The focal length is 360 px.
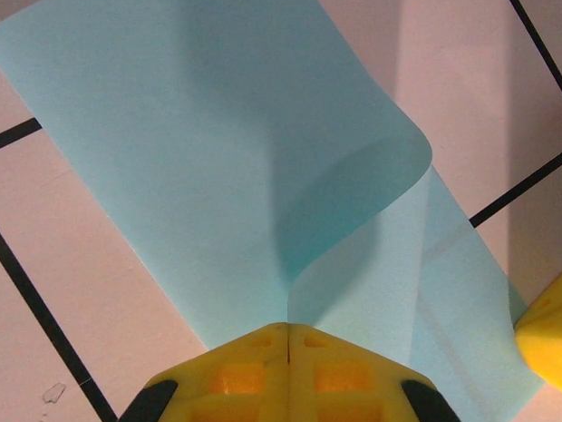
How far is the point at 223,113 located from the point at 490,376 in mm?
132

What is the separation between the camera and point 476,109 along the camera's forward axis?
13.6 cm

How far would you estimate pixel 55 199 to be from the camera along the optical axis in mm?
105

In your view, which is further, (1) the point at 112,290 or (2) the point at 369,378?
(1) the point at 112,290

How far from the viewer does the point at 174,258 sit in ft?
0.362

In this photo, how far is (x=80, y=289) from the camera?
0.105 meters

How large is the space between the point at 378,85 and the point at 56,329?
0.130m

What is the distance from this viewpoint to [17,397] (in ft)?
0.326

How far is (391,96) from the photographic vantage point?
0.424 ft

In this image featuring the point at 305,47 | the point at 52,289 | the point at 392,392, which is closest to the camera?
the point at 392,392

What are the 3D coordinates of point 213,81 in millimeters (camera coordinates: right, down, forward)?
(-22, -42, 117)

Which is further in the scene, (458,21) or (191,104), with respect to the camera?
(458,21)

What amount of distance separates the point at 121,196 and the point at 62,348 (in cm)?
4.7

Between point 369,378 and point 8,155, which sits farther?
point 8,155

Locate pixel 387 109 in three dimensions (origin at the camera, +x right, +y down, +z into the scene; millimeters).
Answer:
(38, -36, 129)

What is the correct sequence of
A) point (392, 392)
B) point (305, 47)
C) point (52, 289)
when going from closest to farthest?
point (392, 392) < point (52, 289) < point (305, 47)

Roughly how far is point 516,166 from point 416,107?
0.152 feet

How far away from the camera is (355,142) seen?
0.125 meters

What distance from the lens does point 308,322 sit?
0.380ft

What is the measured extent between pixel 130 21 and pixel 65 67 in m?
0.025

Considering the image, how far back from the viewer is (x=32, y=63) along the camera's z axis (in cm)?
10.7

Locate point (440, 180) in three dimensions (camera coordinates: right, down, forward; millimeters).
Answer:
(58, -11, 130)

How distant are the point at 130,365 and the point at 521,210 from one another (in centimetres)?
14.7
